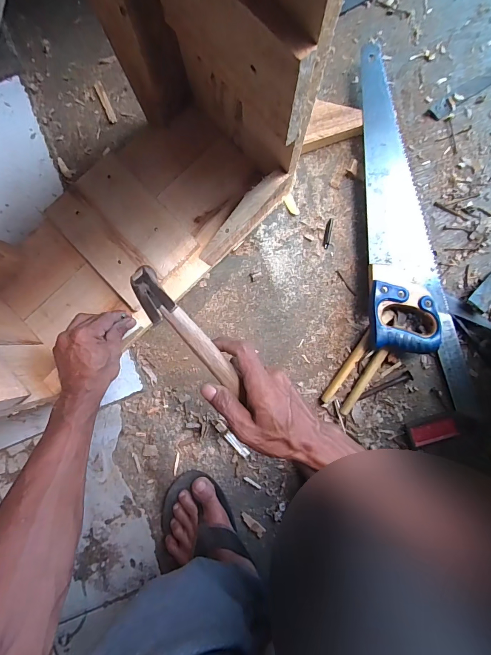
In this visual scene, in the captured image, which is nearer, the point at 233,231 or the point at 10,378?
the point at 10,378

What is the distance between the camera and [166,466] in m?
0.56

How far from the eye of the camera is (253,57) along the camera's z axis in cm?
30.4

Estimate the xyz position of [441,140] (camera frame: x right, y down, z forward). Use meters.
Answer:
(0.318, -0.303, 0.543)

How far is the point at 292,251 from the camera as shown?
0.56m

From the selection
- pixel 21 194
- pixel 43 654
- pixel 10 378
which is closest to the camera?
pixel 43 654

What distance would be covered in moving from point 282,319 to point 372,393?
18.9 centimetres

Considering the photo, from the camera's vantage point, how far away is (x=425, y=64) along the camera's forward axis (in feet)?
1.80

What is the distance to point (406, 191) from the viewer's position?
521 millimetres

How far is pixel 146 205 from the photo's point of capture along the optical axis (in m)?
0.53

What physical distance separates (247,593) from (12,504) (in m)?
0.30

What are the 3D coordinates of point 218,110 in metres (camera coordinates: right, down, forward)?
(-0.039, -0.322, 0.496)

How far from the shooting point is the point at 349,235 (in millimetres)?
552

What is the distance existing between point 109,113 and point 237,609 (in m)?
0.74

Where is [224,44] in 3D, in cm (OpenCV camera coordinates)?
(-2.1, -27.4, 32.4)

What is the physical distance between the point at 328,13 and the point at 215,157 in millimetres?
332

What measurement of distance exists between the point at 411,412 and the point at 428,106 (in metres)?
0.50

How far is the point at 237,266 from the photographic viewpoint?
563 mm

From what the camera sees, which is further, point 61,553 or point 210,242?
point 210,242

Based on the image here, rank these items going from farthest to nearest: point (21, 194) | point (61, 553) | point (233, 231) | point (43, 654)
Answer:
point (21, 194) → point (233, 231) → point (61, 553) → point (43, 654)

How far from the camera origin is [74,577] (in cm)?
54.6

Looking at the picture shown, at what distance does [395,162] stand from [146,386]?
0.54 m

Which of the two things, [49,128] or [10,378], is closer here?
[10,378]
